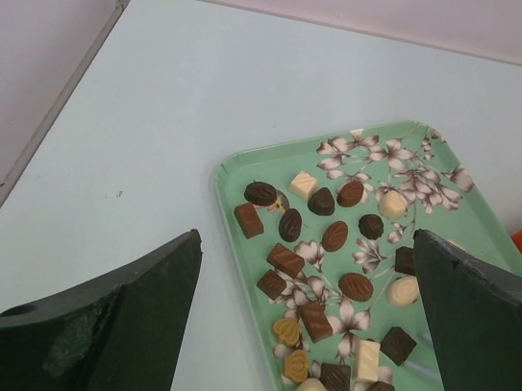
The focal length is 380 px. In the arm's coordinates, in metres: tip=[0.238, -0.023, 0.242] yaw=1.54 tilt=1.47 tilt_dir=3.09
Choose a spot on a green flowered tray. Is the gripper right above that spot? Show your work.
Green flowered tray: at (405, 158)
Spot straight below the gripper: (271, 351)
Gap right in the picture: about 0.164 m
Gap up in the picture: about 0.244 m
Picture right, in the arm's axes = (cos(yaw), sin(yaw)) = (cos(1.54), sin(1.54)) = (0.031, 1.000)
Picture up, in the arm's axes = (-sin(yaw), cos(yaw)) = (-1.000, 0.031)
Move = gap right * picture right + gap up * picture up = 0.164 * (0.031, 1.000) + 0.244 * (-1.000, 0.031) = (-0.239, 0.172) m
Target = tip + move = (0.238, -0.023) + (-0.239, 0.172) = (-0.001, 0.149) m
Length of the move = sqrt((-0.239)^2 + 0.172^2) = 0.294 m
Lined up (within 0.02 m)? 0.294 >= 0.02, so no
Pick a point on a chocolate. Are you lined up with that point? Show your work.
Chocolate: at (319, 329)
Spot straight below the gripper: (271, 351)
Gap right in the picture: about 0.043 m
Gap up in the picture: about 0.020 m
Picture right, in the arm's axes = (cos(yaw), sin(yaw)) = (cos(1.54), sin(1.54)) = (0.031, 1.000)
Picture up, in the arm's axes = (-sin(yaw), cos(yaw)) = (-1.000, 0.031)
Move = gap right * picture right + gap up * picture up = 0.043 * (0.031, 1.000) + 0.020 * (-1.000, 0.031) = (-0.019, 0.044) m
Target = tip + move = (0.238, -0.023) + (-0.019, 0.044) = (0.219, 0.021) m
Length of the move = sqrt((-0.019)^2 + 0.044^2) = 0.048 m
Lined up (within 0.02 m)? 0.048 >= 0.02, so no
